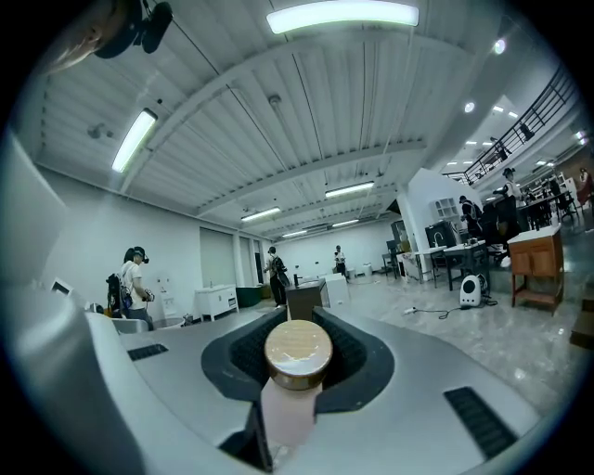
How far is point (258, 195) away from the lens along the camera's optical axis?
11.249 feet

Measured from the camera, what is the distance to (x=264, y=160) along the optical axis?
228.9 cm

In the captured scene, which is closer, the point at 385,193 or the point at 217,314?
the point at 217,314

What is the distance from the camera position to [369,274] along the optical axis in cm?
509.5

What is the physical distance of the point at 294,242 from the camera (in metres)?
5.779

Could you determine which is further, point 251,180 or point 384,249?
point 384,249

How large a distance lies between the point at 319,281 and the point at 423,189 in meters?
4.468

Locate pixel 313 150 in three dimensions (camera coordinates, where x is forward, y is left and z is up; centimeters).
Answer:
(222.9, -23.0, 154.4)

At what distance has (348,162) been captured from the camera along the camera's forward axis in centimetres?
235.8

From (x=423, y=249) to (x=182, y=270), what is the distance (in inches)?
240.17

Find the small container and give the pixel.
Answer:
(297, 359)

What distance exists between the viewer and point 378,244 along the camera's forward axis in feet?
16.760

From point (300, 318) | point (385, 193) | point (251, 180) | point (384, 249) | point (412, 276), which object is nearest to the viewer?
point (300, 318)

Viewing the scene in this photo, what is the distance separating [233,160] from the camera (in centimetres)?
210.7

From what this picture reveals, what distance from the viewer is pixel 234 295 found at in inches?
145.24

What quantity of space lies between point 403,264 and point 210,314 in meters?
5.203

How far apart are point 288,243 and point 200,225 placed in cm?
336.7

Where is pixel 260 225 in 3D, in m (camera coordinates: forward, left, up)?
(5.226, 1.521, 0.476)
